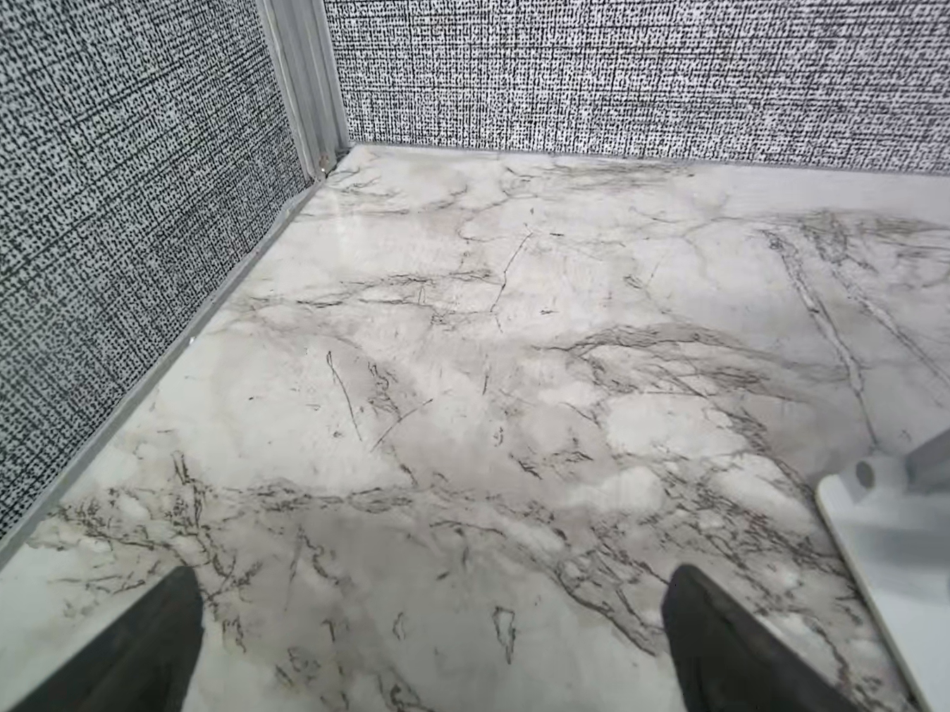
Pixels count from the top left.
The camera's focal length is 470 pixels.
Find: distance between gripper tips and the white stand at x=939, y=584. (Unit: cm)
=> 19 cm
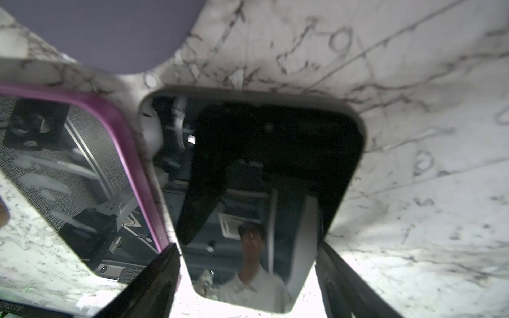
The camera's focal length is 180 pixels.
Find: distance between gripper tips and the pale-rimmed phone at x=261, y=165. (Unit: cm)
=> 6 cm
